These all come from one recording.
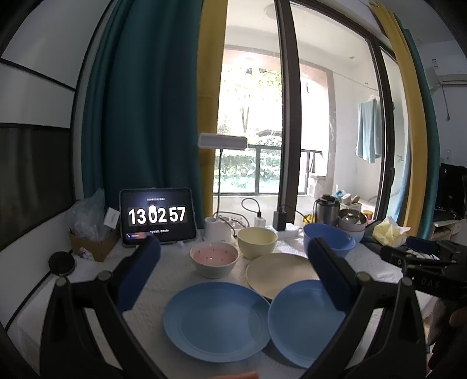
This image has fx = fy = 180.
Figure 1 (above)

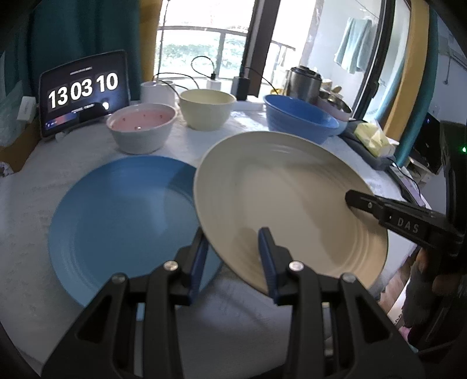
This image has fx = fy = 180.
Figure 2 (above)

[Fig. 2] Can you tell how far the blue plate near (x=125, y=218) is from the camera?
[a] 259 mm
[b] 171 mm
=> [b]
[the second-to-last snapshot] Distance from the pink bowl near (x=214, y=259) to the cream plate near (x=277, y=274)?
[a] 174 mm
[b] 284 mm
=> [a]
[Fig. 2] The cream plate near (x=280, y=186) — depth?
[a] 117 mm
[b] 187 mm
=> [b]
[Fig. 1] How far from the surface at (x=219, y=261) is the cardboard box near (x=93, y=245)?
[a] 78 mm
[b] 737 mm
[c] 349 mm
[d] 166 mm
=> [c]
